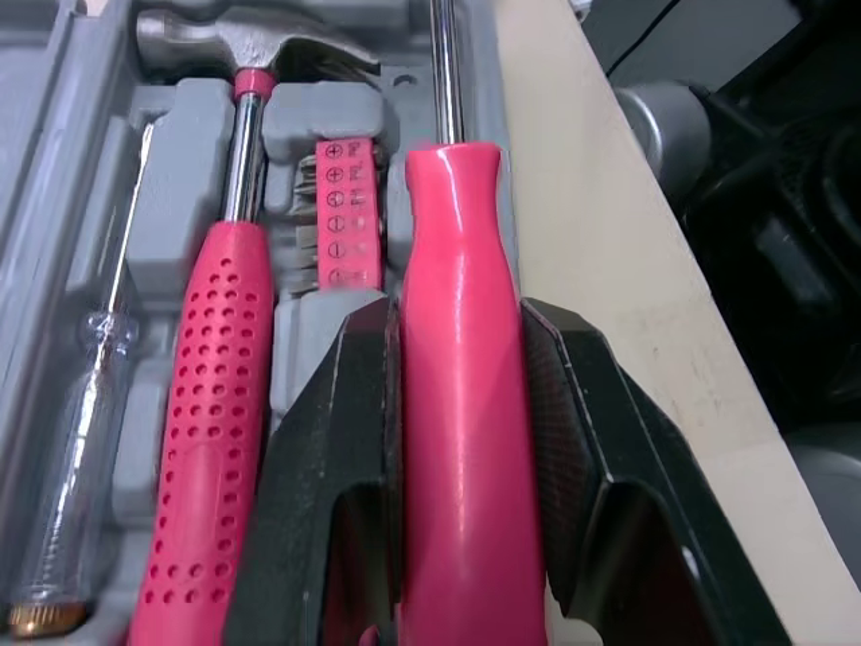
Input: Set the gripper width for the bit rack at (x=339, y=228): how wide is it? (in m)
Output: Around 0.016 m across.
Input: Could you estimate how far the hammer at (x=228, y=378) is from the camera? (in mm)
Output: 112 mm or so.
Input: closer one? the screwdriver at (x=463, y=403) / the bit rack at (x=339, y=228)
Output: The screwdriver is closer.
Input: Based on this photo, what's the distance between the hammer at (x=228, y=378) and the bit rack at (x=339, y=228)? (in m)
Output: ~0.045 m
